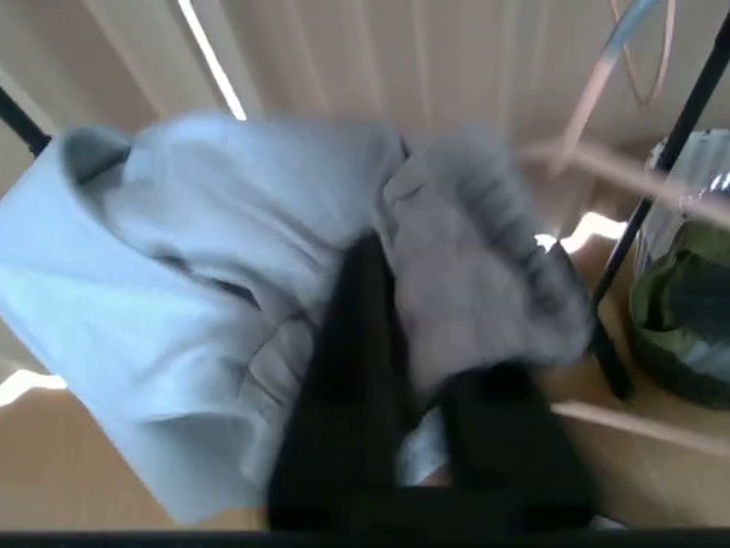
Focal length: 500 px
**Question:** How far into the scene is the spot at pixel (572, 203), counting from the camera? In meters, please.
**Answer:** 1.051 meters.

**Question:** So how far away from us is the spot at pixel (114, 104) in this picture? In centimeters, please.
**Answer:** 63.0 centimeters.

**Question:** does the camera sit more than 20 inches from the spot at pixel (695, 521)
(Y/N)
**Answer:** Y.

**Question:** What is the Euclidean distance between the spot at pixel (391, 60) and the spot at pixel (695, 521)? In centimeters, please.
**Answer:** 98.7 centimeters.

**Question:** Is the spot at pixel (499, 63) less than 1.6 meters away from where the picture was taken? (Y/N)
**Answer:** Y.

